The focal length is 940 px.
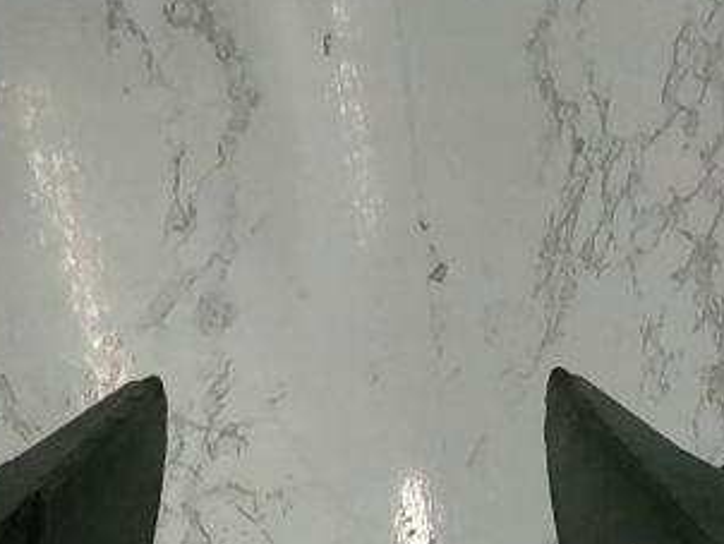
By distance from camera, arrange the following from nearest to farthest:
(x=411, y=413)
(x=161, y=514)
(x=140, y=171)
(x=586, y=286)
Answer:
(x=140, y=171) < (x=161, y=514) < (x=411, y=413) < (x=586, y=286)

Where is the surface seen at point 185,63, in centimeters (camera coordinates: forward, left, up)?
(25.4, 4.8, 5.6)

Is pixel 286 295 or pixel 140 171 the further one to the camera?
pixel 286 295

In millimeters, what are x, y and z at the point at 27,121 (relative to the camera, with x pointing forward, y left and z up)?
(233, 83, 38)

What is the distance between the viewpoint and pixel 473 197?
324 mm

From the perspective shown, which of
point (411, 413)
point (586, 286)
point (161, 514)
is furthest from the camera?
point (586, 286)

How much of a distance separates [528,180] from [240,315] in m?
0.121

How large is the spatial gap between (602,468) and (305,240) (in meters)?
0.187

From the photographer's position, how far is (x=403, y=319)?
31.9 cm

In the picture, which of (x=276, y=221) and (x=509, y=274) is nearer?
(x=276, y=221)

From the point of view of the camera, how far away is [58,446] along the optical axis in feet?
0.363

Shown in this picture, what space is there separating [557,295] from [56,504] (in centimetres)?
28.6

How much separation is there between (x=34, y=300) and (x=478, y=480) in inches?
7.36

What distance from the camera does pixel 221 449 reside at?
11.33 inches

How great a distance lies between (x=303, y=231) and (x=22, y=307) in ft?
0.281

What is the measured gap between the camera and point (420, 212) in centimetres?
31.3

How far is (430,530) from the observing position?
0.349m

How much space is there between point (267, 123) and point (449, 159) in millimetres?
71

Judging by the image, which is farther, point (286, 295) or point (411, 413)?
point (411, 413)

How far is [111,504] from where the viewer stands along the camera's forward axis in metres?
0.116

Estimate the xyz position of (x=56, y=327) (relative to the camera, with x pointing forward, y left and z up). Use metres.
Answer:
(0.249, 0.081, -0.015)

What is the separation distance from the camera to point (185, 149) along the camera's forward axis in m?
0.259

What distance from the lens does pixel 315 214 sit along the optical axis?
0.289m
